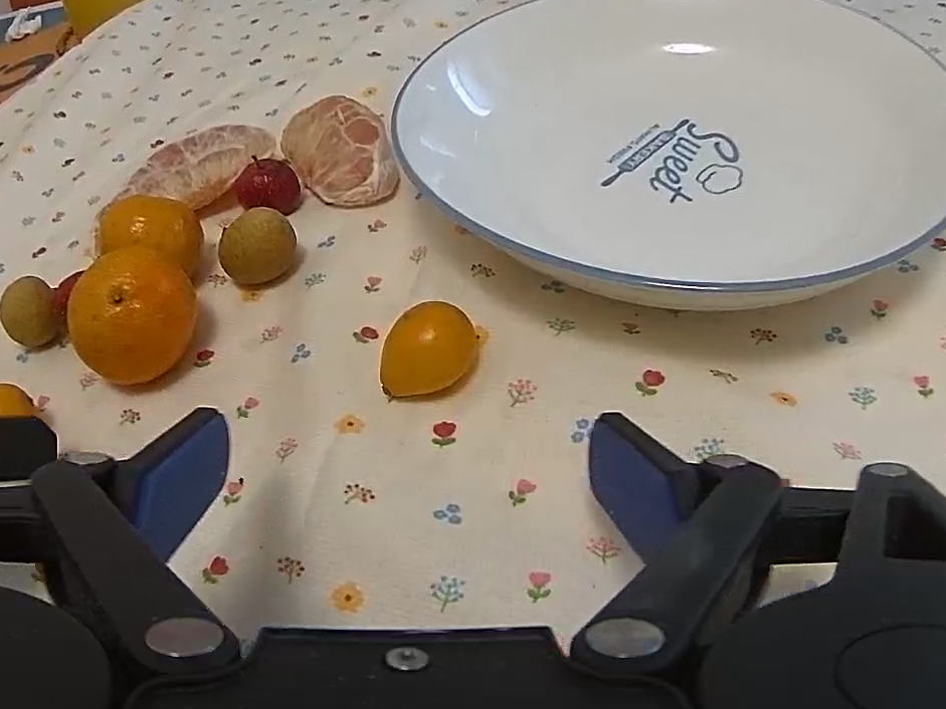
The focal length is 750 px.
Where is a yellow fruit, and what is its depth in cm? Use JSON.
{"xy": [427, 347], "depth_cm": 20.0}
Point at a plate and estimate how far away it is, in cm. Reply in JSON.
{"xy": [918, 101], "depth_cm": 22.5}
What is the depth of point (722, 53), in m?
0.299
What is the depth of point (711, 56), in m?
0.300
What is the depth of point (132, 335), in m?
0.216
